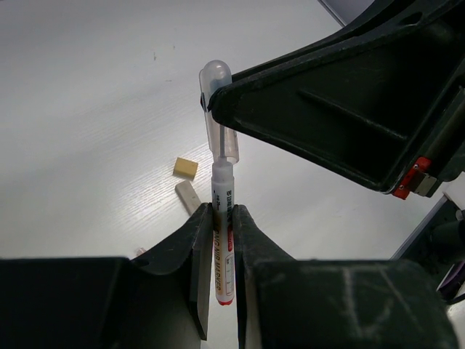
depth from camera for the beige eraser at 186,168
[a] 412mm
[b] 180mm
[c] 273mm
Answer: a
